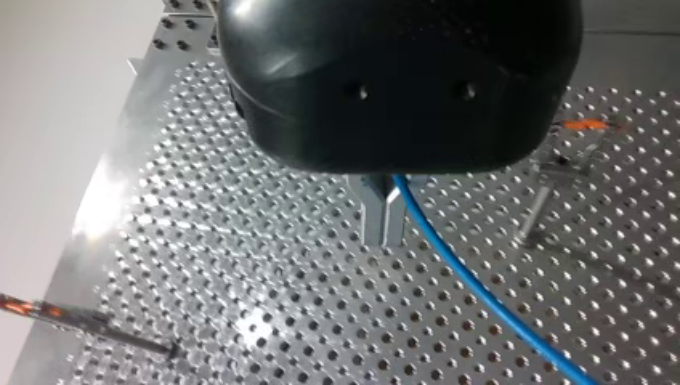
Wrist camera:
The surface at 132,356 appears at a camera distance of 41.2cm.
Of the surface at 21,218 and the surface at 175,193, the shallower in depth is the surface at 175,193.
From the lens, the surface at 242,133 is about 48.5cm away.
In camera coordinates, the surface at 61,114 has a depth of 146.6cm.
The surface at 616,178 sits 40.8cm from the camera.
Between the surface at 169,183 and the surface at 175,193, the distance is 1.4cm.
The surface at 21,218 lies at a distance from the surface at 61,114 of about 34.1cm.
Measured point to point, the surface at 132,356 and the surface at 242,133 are 22.6cm apart.
